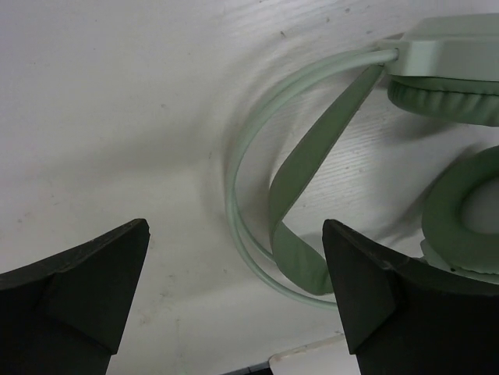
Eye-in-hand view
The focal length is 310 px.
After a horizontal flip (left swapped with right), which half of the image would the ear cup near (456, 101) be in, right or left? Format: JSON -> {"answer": "left"}
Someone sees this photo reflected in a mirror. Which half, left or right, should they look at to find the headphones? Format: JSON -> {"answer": "left"}
